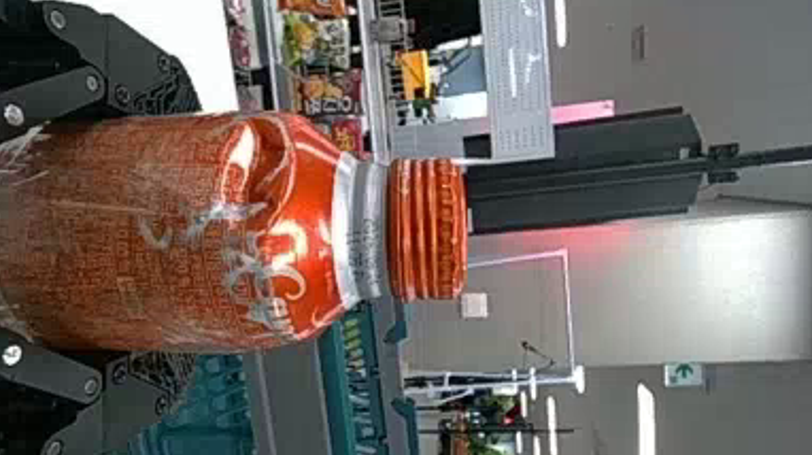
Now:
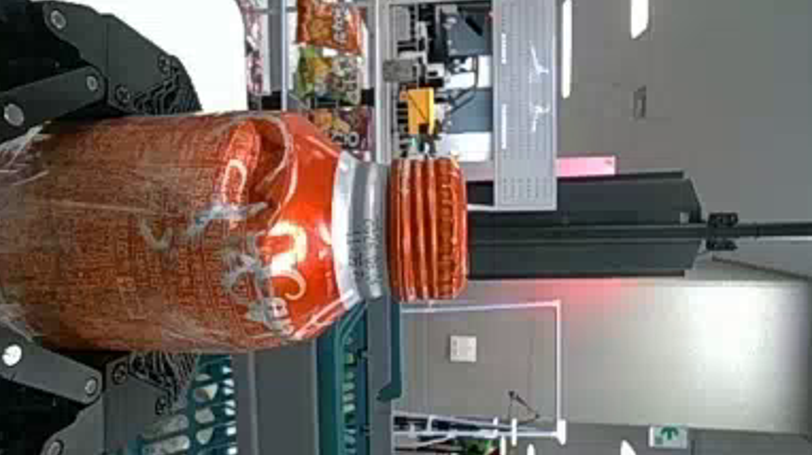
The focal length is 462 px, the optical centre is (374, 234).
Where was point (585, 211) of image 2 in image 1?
[584, 155]
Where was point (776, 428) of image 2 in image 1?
[788, 356]
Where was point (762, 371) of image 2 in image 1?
[770, 301]
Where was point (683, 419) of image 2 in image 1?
[695, 355]
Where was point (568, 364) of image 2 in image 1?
[578, 311]
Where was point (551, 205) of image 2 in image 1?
[549, 152]
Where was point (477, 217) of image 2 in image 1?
[474, 171]
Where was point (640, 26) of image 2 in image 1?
out of view
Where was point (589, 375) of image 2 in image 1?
[600, 320]
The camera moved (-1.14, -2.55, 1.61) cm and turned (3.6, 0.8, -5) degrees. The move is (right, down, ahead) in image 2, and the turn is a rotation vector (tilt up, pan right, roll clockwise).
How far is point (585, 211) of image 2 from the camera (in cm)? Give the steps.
In image 1: (584, 155)
Lens distortion: small
Corrected for the turn = (584, 155) rotated by (-3.6, -0.8, 5) degrees = (579, 203)
Shift in y = 203 - 211 = -8 px, too small to triangulate
Estimated depth: about 144.3 cm
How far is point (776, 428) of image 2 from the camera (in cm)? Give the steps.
In image 1: (788, 356)
Lens distortion: small
Corrected for the turn = (788, 356) rotated by (-3.6, -0.8, 5) degrees = (772, 422)
Shift in y = 422 - 428 = -6 px, too small to triangulate
Estimated depth: about 203.5 cm
